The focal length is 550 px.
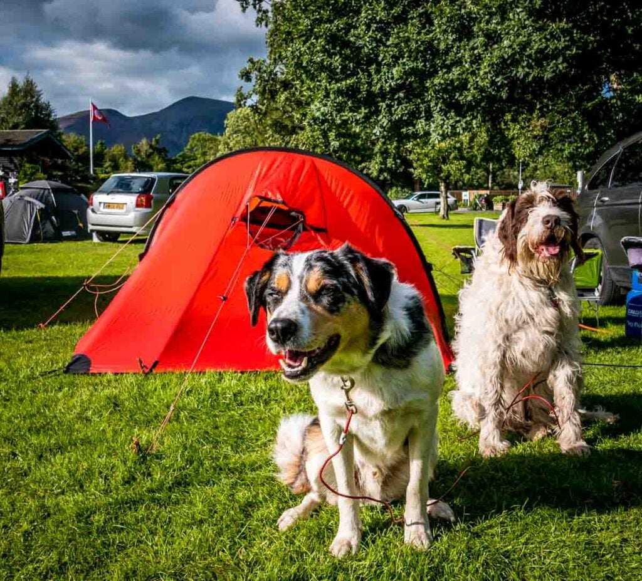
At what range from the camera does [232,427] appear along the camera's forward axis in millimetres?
4094

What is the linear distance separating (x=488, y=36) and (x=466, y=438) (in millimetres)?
11980

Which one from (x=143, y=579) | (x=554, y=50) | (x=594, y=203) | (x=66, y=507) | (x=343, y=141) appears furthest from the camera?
(x=343, y=141)

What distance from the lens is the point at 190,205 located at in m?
5.34

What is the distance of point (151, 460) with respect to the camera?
3561 mm

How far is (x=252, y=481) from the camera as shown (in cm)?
330

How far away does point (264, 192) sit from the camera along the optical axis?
5211mm

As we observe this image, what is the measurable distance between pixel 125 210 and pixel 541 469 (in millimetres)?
14177

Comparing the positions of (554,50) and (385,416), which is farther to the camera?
(554,50)

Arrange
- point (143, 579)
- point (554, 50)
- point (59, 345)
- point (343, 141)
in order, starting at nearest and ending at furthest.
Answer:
point (143, 579), point (59, 345), point (554, 50), point (343, 141)

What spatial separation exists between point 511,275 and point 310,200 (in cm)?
213

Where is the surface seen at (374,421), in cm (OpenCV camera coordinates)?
(25, 62, 260)

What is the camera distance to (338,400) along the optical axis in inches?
103

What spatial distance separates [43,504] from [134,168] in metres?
57.6

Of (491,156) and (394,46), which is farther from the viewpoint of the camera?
(491,156)

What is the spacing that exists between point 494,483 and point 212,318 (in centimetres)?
289

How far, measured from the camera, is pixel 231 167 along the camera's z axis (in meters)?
5.37

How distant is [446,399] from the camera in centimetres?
467

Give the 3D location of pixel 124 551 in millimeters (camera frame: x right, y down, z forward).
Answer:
(-944, 1252, 2662)

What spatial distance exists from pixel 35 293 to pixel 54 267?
106 inches

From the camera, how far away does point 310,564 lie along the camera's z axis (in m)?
2.52

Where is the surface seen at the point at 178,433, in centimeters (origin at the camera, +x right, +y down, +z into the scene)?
(-101, 101, 393)

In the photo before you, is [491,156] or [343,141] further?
[491,156]
